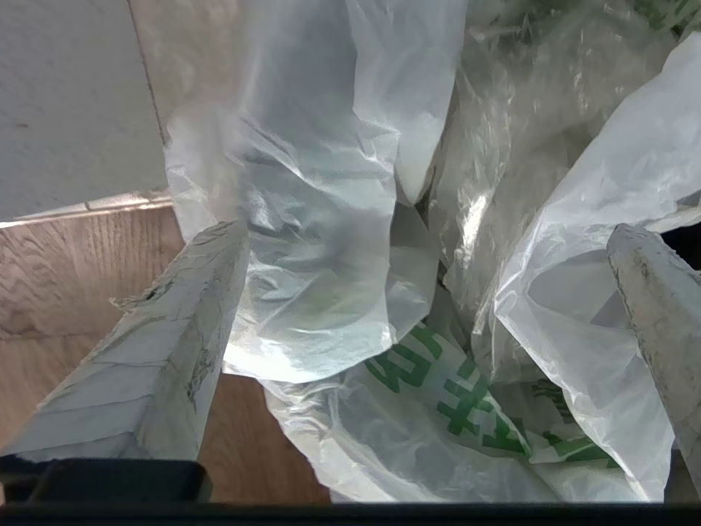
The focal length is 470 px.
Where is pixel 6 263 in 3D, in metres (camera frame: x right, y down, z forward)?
(-0.380, 0.000, 0.554)

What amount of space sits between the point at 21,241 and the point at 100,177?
0.781 feet

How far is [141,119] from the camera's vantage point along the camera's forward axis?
0.42m

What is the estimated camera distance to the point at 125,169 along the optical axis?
1.315 ft

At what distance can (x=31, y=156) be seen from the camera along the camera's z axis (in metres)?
0.32

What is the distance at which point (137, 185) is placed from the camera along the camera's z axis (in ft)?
1.36

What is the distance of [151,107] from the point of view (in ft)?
1.42

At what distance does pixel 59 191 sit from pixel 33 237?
9.54 inches

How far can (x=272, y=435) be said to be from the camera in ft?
1.77

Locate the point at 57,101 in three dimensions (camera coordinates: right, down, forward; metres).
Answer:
(-0.202, -0.111, 0.342)

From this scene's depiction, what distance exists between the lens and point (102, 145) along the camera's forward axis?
0.38 meters

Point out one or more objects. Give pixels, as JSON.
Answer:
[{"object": "crumpled trash bag", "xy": [317, 219]}]

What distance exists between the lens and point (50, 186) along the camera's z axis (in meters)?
0.34

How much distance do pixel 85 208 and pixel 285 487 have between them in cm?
37.9
